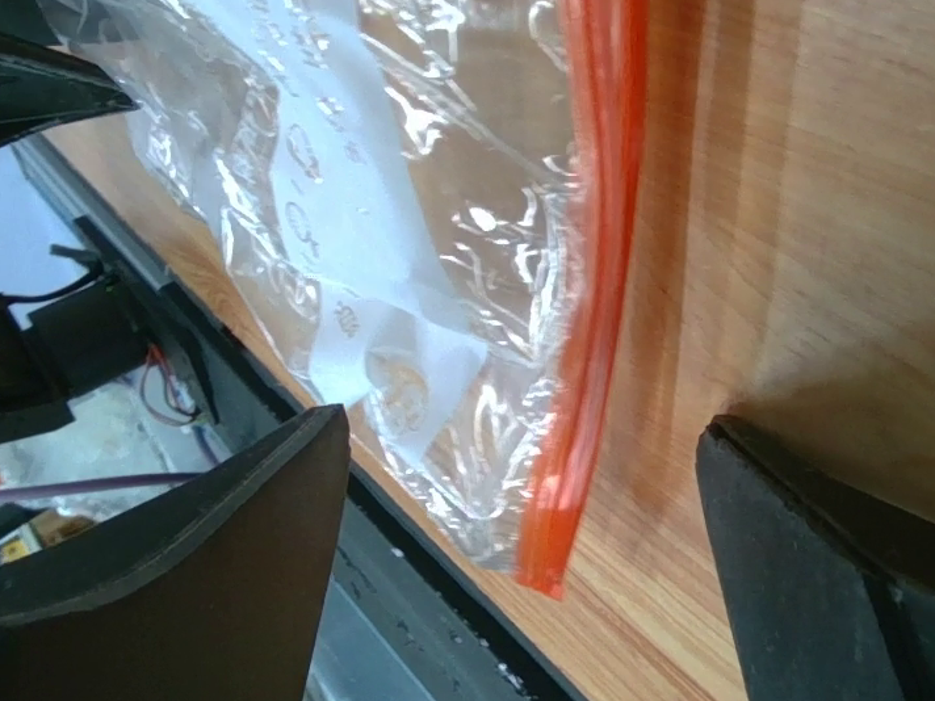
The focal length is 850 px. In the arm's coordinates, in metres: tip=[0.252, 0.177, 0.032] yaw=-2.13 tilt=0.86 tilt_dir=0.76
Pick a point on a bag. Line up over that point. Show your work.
Bag: at (361, 15)
Spot straight below the gripper: (586, 386)
Offset right in the image ~ -0.063 m
Offset up in the image ~ 0.052 m
Image right, in the arm's axes = (cos(yaw), sin(yaw)) = (cos(-2.13), sin(-2.13)) = (-0.531, -0.848)
Image up, in the arm's axes = (-sin(yaw), cos(yaw)) = (0.848, -0.531)
Move = offset right * image right + offset up * image up = -0.063 * (-0.531, -0.848) + 0.052 * (0.848, -0.531) = (0.078, 0.026) m
Goal = tip + move = (0.252, 0.177) + (0.078, 0.026) = (0.330, 0.203) m
Length of the move = sqrt(0.078**2 + 0.026**2) = 0.082 m
Already lined up (within 0.02 m)? 0.082 >= 0.02, so no
